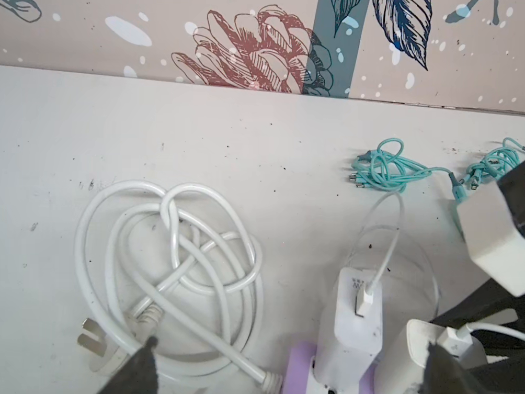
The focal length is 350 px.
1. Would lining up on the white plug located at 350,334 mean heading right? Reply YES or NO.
YES.
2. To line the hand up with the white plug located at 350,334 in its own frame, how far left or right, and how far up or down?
Right: 3.6 cm, down: 8.6 cm.
